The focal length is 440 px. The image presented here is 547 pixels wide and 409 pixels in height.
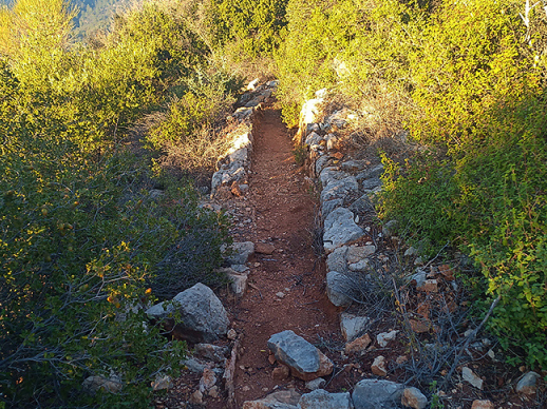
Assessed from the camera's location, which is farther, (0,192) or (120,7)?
(120,7)

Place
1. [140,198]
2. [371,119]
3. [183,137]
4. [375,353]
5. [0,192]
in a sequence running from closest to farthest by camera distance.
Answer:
[0,192] < [375,353] < [140,198] < [371,119] < [183,137]

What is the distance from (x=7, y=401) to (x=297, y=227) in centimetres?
487

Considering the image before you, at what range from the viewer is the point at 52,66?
1163 centimetres

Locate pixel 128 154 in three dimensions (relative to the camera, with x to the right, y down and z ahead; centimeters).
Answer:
(-221, -75, 666)

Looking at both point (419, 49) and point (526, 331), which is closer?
point (526, 331)

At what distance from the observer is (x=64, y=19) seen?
24000mm

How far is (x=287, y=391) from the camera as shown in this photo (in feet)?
11.5

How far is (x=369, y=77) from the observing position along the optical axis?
8882mm

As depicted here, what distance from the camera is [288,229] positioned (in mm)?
7093

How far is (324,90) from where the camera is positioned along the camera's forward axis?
11305mm

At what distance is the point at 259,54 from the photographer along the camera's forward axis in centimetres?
1830

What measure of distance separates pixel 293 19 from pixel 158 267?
12.3m

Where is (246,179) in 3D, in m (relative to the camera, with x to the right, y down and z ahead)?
(-0.57, -0.50, 9.12)

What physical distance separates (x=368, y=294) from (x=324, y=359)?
2.96 ft

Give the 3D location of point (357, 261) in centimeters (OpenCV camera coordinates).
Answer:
(93, 65, 495)

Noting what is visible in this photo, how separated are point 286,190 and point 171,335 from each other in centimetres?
497

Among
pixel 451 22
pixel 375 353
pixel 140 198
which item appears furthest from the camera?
pixel 451 22

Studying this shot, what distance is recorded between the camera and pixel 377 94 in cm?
855

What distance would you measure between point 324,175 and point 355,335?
4088mm

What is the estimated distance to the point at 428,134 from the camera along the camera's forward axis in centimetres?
627

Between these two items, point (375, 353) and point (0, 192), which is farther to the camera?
point (375, 353)

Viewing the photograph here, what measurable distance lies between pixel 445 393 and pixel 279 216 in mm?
4846
